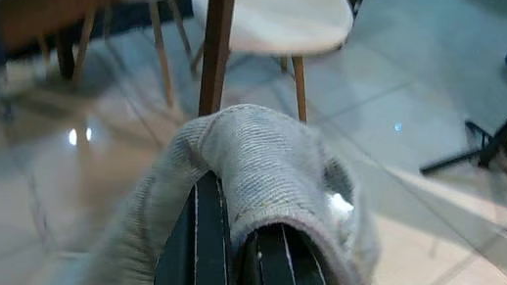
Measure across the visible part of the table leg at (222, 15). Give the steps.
True span ≈ 5.4 cm
Edges: (207, 14), (231, 17)
Span in the image = √((231 − 207)² + (17 − 14)²) = 24 px
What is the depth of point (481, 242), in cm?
107.3
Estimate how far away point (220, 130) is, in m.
0.118
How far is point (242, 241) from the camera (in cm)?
7.7
